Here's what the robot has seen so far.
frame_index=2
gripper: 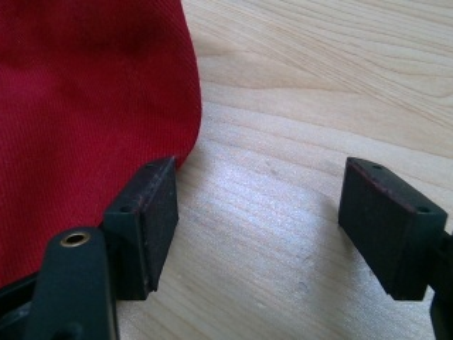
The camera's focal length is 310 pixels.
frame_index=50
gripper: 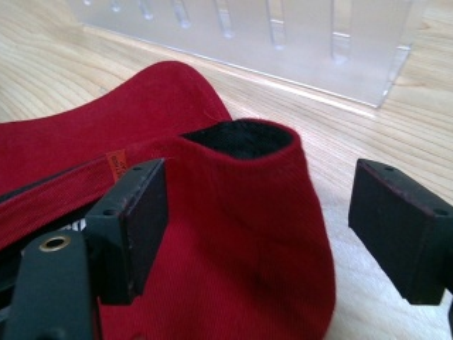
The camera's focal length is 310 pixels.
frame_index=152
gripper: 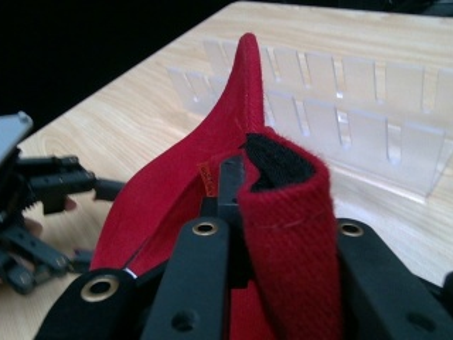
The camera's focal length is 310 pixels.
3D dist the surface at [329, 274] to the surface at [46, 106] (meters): 0.779
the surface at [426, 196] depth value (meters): 0.230
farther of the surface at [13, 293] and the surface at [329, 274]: surface at [13, 293]
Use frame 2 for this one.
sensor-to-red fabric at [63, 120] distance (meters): 0.110
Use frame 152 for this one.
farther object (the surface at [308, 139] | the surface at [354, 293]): surface at [308, 139]
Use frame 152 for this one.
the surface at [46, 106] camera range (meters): 0.692
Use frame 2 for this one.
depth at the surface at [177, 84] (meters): 0.099
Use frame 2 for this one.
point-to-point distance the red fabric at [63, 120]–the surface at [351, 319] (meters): 0.116
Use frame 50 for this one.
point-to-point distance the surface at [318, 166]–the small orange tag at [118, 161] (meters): 0.111
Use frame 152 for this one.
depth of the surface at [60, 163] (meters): 0.277
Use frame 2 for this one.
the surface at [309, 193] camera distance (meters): 0.110
